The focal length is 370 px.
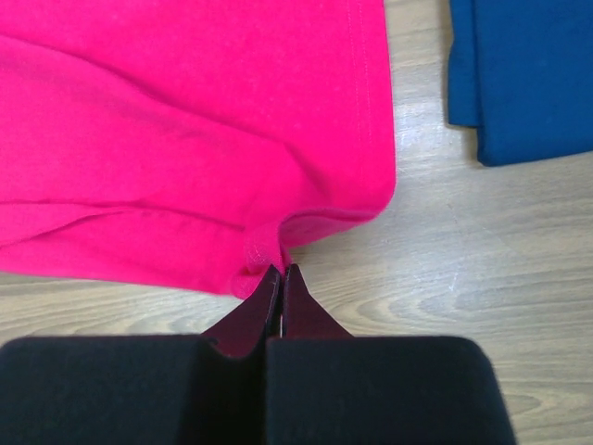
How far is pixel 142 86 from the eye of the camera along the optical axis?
0.240m

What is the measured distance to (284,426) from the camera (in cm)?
2.9

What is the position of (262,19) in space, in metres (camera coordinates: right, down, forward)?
(-0.023, -0.128, 0.225)

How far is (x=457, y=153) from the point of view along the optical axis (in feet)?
0.749

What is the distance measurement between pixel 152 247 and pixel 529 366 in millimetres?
270

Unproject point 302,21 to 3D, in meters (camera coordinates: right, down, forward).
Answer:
(0.002, -0.125, 0.223)

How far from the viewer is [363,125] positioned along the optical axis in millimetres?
225

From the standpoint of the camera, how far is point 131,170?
0.249m

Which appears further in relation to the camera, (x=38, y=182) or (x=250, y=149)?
(x=38, y=182)

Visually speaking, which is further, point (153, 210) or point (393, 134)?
point (153, 210)

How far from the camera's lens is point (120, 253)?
25.8 centimetres

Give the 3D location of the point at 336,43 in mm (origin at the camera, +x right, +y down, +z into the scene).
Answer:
(23, -111, 222)

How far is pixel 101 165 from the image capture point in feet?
0.826

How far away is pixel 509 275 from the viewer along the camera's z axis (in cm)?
23.5

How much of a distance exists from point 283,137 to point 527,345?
8.34 inches

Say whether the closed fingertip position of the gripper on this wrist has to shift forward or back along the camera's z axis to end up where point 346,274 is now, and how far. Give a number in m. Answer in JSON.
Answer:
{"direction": "forward", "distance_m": 0.098}

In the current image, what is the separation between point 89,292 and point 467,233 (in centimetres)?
27.4

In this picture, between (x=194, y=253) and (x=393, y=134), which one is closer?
(x=393, y=134)

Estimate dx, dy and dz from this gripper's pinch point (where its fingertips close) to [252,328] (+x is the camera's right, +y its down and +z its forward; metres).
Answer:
(-0.005, 0.004, -0.065)

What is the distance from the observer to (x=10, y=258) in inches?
10.37

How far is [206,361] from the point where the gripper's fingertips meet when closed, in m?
0.109

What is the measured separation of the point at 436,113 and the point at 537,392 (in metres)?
0.199

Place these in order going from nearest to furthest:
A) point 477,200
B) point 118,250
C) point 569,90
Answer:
point 569,90 → point 477,200 → point 118,250

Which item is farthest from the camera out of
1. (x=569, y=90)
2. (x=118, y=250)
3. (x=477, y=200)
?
(x=118, y=250)

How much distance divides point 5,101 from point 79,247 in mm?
115

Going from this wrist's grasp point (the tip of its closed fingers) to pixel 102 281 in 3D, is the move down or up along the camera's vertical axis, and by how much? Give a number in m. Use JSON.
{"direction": "down", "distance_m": 0.023}

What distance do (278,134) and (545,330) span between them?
217 mm
